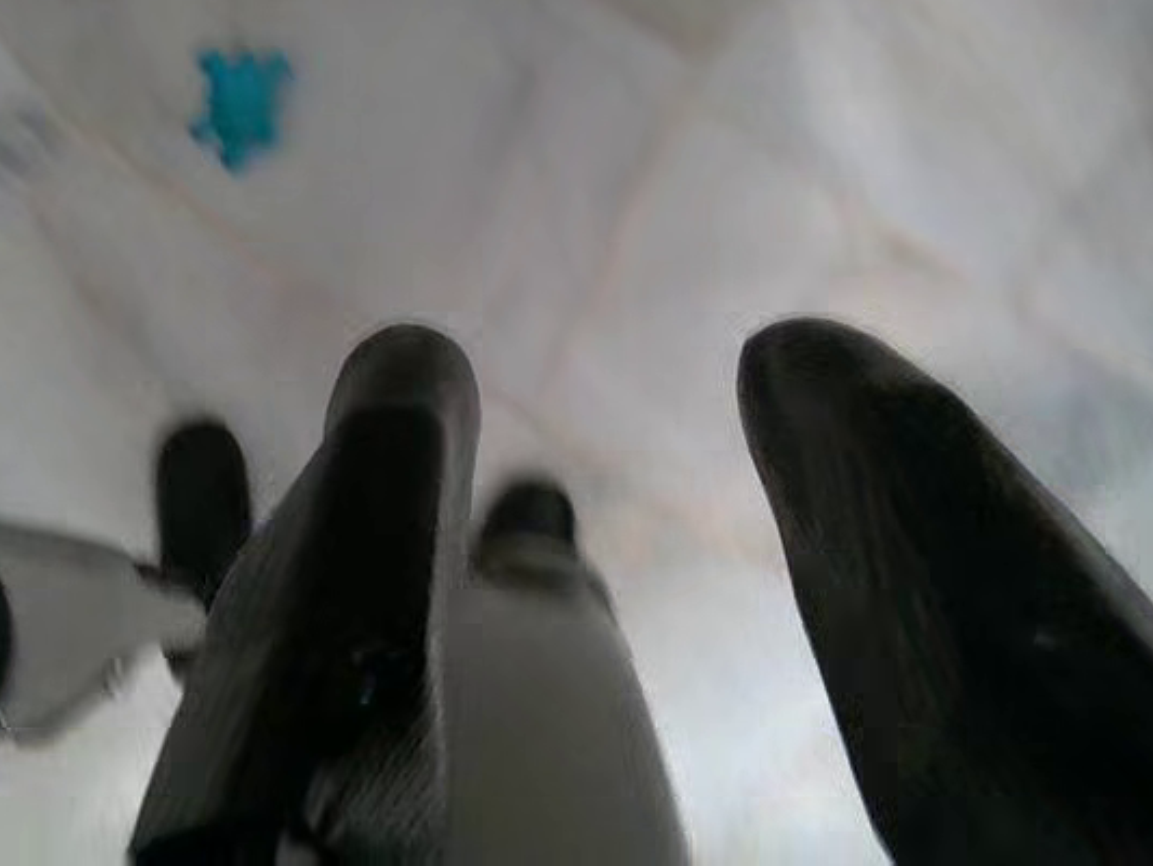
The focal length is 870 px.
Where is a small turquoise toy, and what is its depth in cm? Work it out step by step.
Pixel: (239, 124)
Edges: (234, 172), (246, 51)
Apparent size = sqrt((246 - 234)^2 + (172 - 51)^2) = 122 px
Physical size: about 9.2 cm
Distance = focal length * physical size / apparent size = 870 * 9.2 / 122 = 65.6 cm
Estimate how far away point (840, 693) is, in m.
0.076
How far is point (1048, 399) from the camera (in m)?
0.613
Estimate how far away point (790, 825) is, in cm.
61.7
